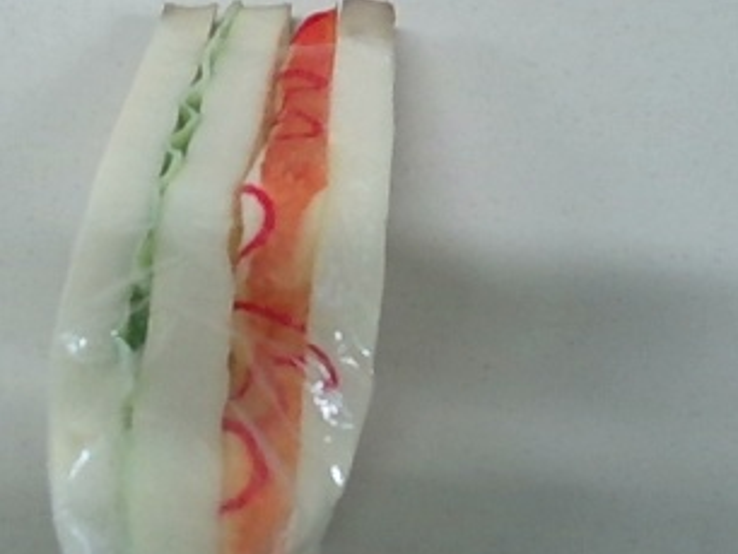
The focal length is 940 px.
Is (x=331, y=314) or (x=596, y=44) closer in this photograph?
(x=331, y=314)

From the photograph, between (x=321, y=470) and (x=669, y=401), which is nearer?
(x=321, y=470)

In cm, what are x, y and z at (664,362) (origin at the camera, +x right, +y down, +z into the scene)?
(6.9, 2.0, 23.0)

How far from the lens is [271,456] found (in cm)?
12.5

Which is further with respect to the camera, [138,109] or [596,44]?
[596,44]

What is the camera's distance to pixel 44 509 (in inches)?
8.90

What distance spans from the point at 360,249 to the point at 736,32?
11.9cm

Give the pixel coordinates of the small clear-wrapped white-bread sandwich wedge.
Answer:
[220, 376]

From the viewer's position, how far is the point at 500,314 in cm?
22.5

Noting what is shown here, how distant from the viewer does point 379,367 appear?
0.737 ft

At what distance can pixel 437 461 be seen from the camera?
23.1 cm

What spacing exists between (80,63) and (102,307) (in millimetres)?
95

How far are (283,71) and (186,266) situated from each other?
0.051 metres

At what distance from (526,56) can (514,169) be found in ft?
0.084

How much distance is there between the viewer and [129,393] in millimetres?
125

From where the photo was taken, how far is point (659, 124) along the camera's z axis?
0.218 m

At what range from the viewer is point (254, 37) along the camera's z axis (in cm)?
17.7

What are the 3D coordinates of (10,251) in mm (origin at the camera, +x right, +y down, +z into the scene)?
(-84, -6, 213)
